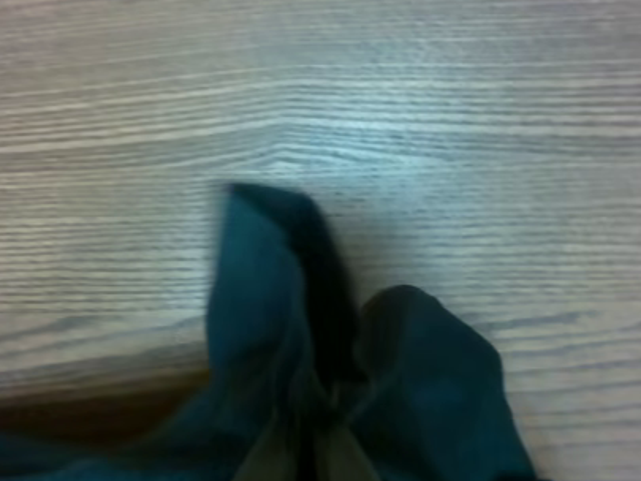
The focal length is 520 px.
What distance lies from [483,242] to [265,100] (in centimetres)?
13.6

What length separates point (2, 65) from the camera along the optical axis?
0.284 meters

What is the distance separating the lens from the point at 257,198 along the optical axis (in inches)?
10.80

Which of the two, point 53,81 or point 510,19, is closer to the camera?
point 510,19

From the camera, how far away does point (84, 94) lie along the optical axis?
28.1 cm

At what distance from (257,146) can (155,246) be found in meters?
0.078

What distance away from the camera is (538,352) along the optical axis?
265mm

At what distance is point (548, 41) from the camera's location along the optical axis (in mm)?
261

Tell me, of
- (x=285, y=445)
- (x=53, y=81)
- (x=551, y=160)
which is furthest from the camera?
(x=53, y=81)

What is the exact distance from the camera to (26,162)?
28.4 cm

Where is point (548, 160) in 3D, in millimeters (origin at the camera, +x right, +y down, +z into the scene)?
(115, -40, 262)

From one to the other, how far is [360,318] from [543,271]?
3.80 inches

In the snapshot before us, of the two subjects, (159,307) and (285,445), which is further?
(159,307)

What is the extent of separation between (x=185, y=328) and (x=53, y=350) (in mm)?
80

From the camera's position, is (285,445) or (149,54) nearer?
(285,445)

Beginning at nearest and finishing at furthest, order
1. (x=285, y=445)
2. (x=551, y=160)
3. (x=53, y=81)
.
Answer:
(x=285, y=445) → (x=551, y=160) → (x=53, y=81)

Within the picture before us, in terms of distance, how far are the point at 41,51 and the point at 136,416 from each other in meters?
0.212

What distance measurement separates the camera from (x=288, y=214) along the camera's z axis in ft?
0.896

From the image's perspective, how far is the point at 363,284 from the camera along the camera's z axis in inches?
10.66

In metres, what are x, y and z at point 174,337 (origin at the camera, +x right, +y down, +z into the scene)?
(-0.080, 0.054, 0.280)

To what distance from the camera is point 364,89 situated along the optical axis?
10.57 inches

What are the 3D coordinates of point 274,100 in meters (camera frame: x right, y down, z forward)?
(-0.024, -0.074, 0.272)

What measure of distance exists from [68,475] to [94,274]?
111 mm
